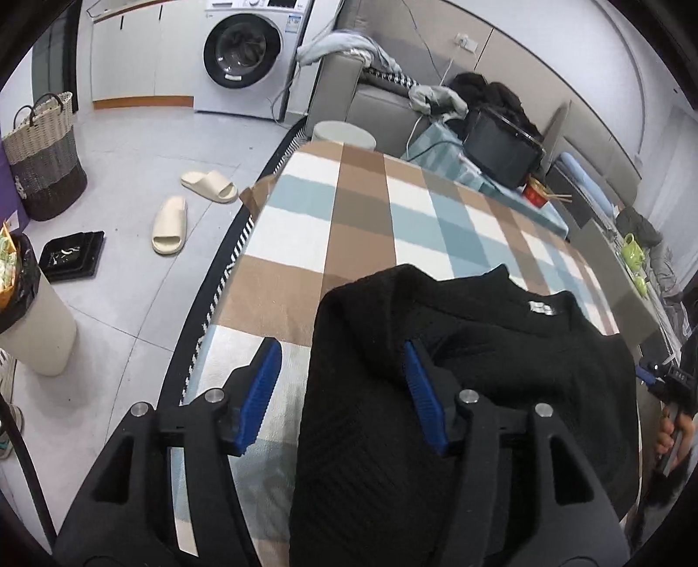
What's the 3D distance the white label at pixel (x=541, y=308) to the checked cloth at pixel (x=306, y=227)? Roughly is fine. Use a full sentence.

The Euclidean distance from the white label at pixel (x=541, y=308) to the checked cloth at pixel (x=306, y=227) measures 13 in.

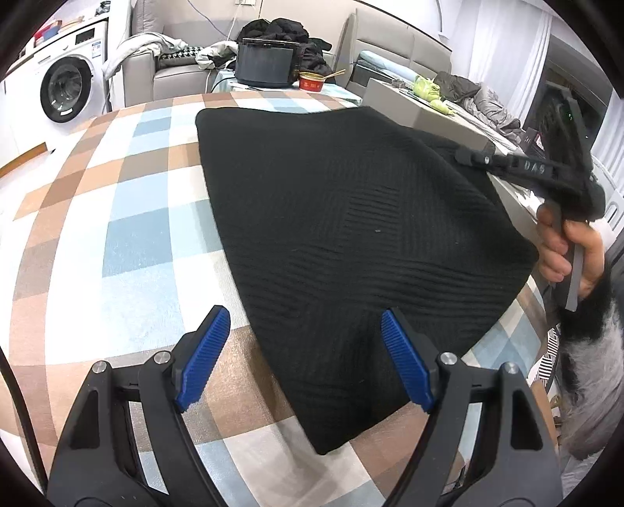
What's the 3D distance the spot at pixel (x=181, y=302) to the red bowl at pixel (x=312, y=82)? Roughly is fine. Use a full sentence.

The Euclidean distance from the spot at pixel (x=181, y=302) to the red bowl at pixel (x=312, y=82) measures 49 in.

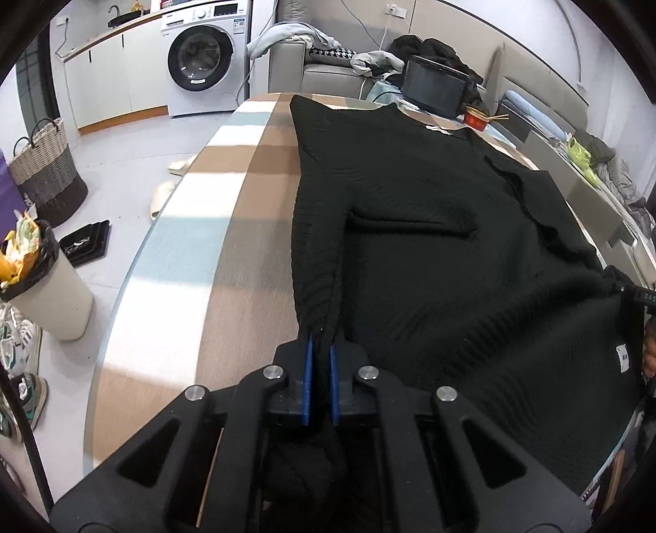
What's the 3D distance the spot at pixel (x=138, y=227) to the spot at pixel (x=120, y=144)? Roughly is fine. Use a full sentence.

The Euclidean distance from the spot at pixel (x=138, y=227) to the spot at pixel (x=120, y=144) measures 47 in.

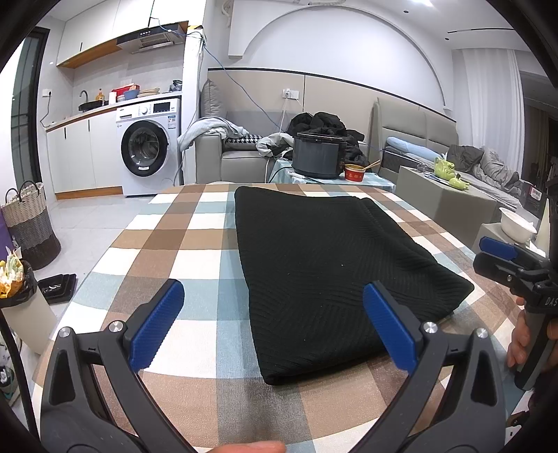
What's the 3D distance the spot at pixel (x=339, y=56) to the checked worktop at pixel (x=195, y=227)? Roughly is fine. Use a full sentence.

The Euclidean distance from the spot at pixel (x=339, y=56) to the checked worktop at pixel (x=195, y=227) measures 116 in.

